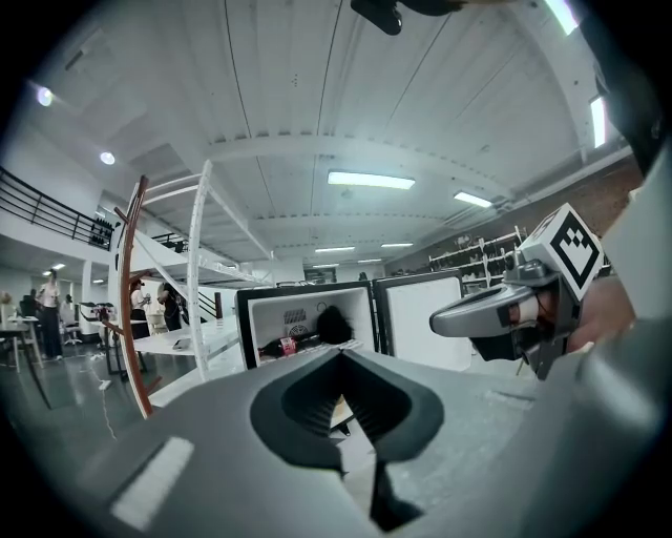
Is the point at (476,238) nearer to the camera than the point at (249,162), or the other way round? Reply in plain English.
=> Of the point at (476,238) and the point at (249,162), the one nearer the lens is the point at (249,162).
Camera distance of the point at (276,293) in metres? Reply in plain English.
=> The point at (276,293) sits 0.36 m from the camera.
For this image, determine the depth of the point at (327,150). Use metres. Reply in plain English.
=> The depth of the point at (327,150) is 1.51 m.
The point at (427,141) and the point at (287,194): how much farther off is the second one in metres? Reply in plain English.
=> How much farther the point at (287,194) is than the point at (427,141) from the camera: 0.97 m.
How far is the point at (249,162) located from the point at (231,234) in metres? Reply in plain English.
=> distance from the point at (249,162) to the point at (231,234) is roughly 1.09 m
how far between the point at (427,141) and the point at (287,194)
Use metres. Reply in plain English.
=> Taking depth into account, the point at (427,141) and the point at (287,194) are 2.26 m apart.
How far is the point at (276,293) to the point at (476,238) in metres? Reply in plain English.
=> A straight line from the point at (276,293) to the point at (476,238) would be 4.98 m long.
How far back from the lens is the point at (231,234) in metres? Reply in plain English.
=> The point at (231,234) appears at a camera distance of 1.33 m.
